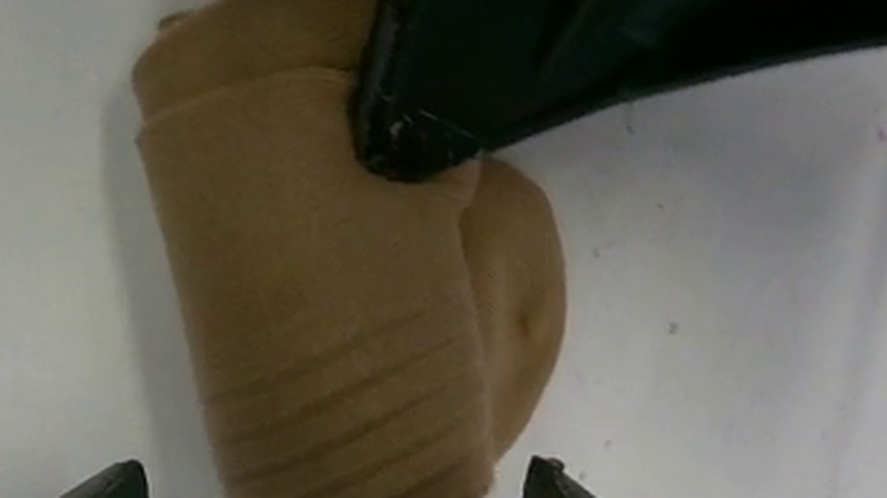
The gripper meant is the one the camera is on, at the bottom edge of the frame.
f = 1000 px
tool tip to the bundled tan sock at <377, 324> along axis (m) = 0.022
